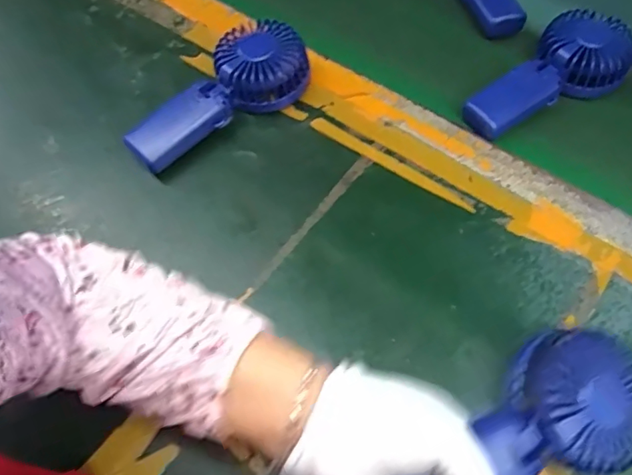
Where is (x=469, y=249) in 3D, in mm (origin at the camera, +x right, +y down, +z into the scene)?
(125, 9, 420)

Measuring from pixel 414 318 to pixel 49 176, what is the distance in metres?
0.346

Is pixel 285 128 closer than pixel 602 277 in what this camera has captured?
No

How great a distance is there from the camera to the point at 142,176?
1.558 feet

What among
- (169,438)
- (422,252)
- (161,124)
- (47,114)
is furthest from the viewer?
(47,114)

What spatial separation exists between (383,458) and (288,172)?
0.259m

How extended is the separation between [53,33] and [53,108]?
10.2cm

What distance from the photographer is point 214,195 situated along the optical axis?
46.5 cm

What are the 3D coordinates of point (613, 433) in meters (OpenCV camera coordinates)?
(0.177, 0.116, 0.306)

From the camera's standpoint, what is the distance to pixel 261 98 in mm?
484

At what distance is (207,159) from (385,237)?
176mm

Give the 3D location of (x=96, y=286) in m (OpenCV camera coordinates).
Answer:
(-0.131, 0.028, 0.334)

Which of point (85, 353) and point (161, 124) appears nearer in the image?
point (85, 353)

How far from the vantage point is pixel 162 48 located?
54.1 centimetres

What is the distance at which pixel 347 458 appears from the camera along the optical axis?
287mm

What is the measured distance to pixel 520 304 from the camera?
39.5cm

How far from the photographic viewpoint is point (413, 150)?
1.530 ft

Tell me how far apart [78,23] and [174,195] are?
0.247 m

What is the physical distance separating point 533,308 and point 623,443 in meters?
0.111

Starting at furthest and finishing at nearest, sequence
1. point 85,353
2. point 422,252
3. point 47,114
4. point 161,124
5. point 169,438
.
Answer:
point 47,114 > point 161,124 > point 422,252 > point 169,438 > point 85,353

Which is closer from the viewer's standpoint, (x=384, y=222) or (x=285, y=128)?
(x=384, y=222)

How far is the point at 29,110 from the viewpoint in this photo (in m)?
0.531

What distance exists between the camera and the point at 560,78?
46.5 centimetres
